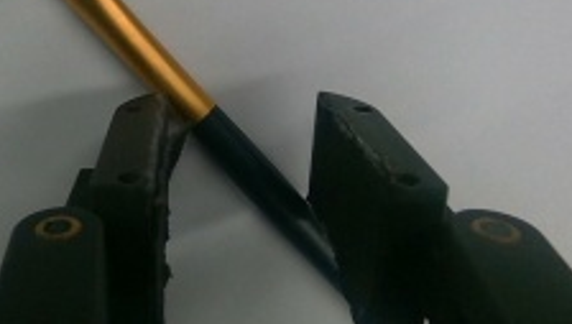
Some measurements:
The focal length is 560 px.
The front-to-back separation from point (3, 54) back to point (450, 182) is 3 centimeters.
The estimated distance from point (98, 210) to the slim brush at pixel (164, 70) is 5 centimeters.
Between the slim brush at pixel (164, 70) and point (511, 136), the nearer to the camera turns out to be the slim brush at pixel (164, 70).
Of point (455, 110) and point (98, 210), the more remote from the camera is point (455, 110).
The picture puts point (180, 1) at a depth of 11 centimeters.
The range from the camera to point (131, 141) is 8 centimeters.
From point (3, 54) to point (455, 110) it is 10 centimeters.
